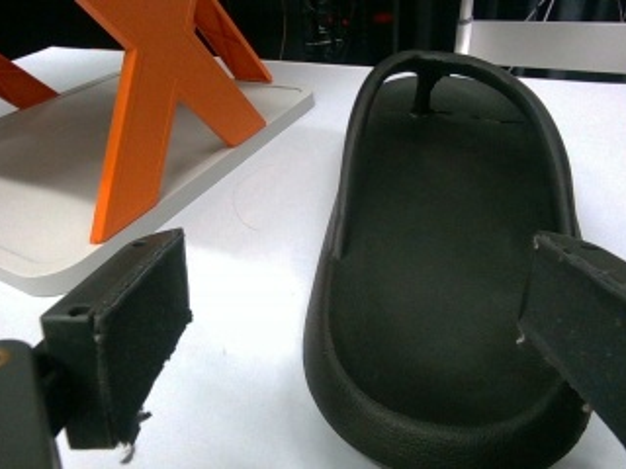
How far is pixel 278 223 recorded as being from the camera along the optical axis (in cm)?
22.3

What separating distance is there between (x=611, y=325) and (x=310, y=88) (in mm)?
317

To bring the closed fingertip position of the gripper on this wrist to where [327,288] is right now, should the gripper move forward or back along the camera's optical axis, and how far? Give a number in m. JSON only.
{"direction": "forward", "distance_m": 0.037}

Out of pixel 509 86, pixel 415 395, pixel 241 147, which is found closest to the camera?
pixel 415 395

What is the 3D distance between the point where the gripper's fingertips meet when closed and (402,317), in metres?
0.041

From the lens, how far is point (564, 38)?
1.422m

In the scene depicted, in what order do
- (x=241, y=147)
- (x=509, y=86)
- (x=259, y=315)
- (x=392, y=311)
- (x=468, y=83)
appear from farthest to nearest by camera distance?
(x=468, y=83)
(x=241, y=147)
(x=509, y=86)
(x=259, y=315)
(x=392, y=311)

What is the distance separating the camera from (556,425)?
10.5cm

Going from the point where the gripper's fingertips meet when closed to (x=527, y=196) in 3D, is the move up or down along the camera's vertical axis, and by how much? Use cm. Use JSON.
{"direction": "up", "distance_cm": 2.4}

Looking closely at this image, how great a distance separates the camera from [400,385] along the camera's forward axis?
119 mm

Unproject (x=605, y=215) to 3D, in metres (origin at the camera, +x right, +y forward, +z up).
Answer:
(0.145, 0.209, 0.009)

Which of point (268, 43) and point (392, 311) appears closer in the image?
point (392, 311)

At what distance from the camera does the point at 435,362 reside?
0.416 ft

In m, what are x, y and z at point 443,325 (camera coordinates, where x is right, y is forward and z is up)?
(0.042, 0.138, -0.030)

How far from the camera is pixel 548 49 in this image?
4.803 feet

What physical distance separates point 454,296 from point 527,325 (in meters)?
0.056

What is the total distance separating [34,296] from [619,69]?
1.761 meters

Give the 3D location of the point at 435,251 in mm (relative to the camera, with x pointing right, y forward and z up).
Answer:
(48, 167, -7)

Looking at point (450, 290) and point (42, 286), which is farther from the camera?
point (42, 286)

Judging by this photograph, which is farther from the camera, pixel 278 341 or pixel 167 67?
pixel 167 67

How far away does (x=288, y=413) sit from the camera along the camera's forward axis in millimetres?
139

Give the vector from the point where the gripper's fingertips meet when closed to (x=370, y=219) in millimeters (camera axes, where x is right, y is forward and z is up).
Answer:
(16, 71, 13)

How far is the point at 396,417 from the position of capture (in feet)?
0.358

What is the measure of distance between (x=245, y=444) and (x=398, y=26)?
2.110m

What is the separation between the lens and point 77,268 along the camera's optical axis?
0.630 feet

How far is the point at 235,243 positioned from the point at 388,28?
2.041m

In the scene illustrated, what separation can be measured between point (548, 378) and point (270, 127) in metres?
0.240
